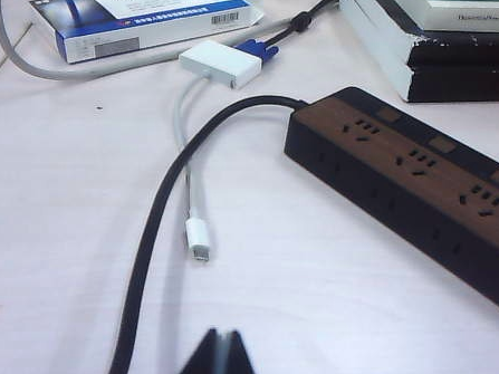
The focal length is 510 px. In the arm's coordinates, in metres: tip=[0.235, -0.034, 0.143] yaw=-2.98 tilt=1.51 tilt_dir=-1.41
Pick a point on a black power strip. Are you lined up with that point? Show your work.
Black power strip: pixel (453, 203)
Spot straight below the gripper: below the image
Gap right in the image ≈ 0.111 m
Gap up in the image ≈ 0.156 m
Image right, in the arm's axes = (cos(yaw), sin(yaw)) = (cos(-2.98), sin(-2.98)) = (-0.987, -0.161)
Image up, in the arm's axes = (-sin(yaw), cos(yaw)) = (0.161, -0.987)
Move = gap right · image right + gap up · image up = 0.111 · (-0.987, -0.161) + 0.156 · (0.161, -0.987) = (-0.084, -0.172) m
New position = tip + move = (0.235, -0.034) + (-0.084, -0.172) = (0.151, -0.206) m
Distance to move = √((-0.084)² + (-0.172)²) = 0.191 m
Lined up (within 0.02 m)? 0.191 ≥ 0.02, so no
